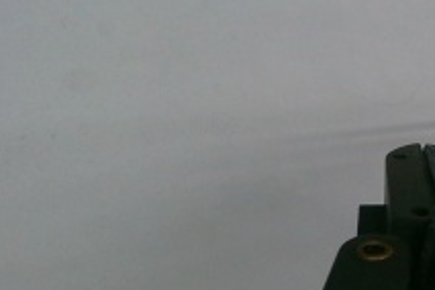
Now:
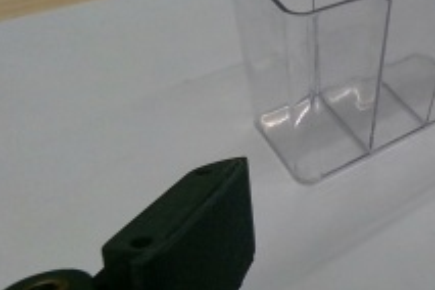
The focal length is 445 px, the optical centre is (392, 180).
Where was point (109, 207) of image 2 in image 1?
out of view
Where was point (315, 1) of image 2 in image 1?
out of view
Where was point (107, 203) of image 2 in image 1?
out of view
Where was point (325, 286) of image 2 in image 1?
out of view
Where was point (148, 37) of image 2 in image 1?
out of view
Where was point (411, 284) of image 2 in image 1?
out of view
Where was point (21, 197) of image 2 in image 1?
out of view
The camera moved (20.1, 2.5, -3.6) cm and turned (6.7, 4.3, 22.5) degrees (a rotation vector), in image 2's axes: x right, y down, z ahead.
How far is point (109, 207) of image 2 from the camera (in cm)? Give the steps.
Match in image 1: out of view, so can't triangulate
Depth by eye ≈ 21.2 cm
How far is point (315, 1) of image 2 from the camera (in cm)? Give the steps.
Match in image 1: out of view, so can't triangulate
Depth by eye ≈ 22.3 cm
